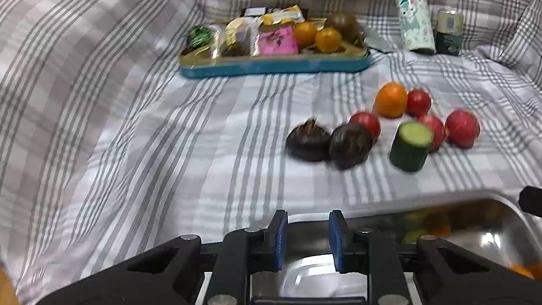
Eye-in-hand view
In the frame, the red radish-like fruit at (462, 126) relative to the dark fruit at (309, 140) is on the right.
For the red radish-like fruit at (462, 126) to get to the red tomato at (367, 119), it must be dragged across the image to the left.
